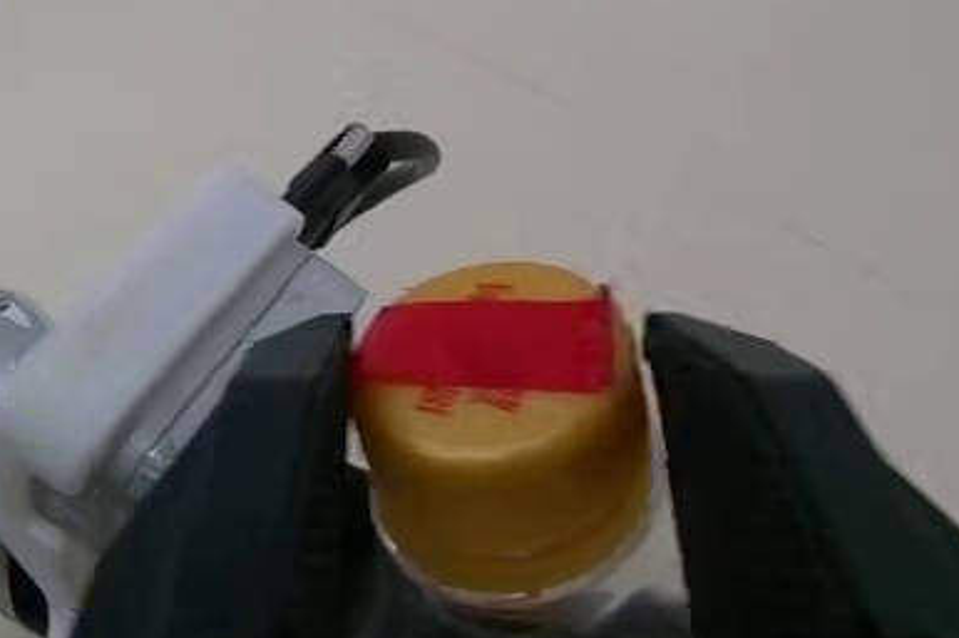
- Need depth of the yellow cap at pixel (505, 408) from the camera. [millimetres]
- Approximately 88 millimetres.
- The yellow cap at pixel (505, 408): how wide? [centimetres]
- Somewhere near 2.6 centimetres.
